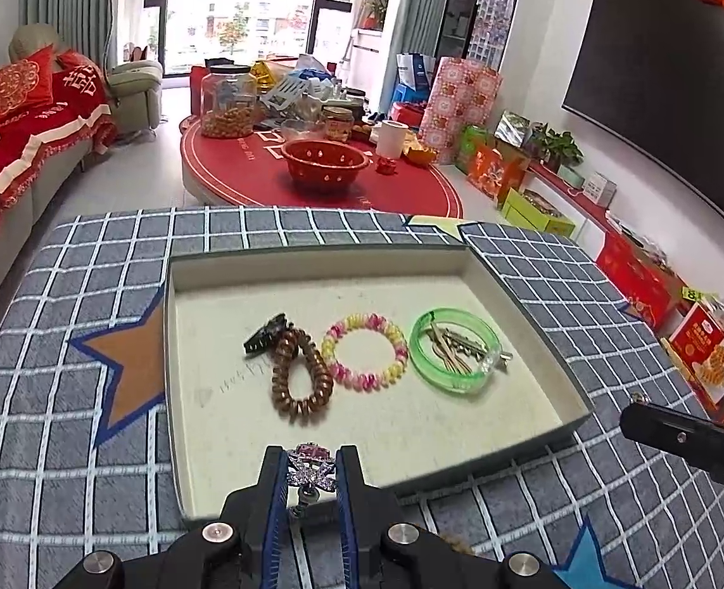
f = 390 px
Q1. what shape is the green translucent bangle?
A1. a round ring

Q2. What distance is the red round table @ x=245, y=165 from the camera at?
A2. It's roughly 0.85 metres from the lens.

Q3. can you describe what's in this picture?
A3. a black gripper holds a sparkly ornament by a shallow tray of bracelets and hair accessories on a checked cloth, with a living room behind.

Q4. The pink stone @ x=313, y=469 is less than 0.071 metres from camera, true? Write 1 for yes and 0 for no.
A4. 0

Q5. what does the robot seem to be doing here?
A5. sorting small accessories with a tray

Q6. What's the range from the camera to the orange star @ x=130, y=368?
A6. Around 0.23 metres.

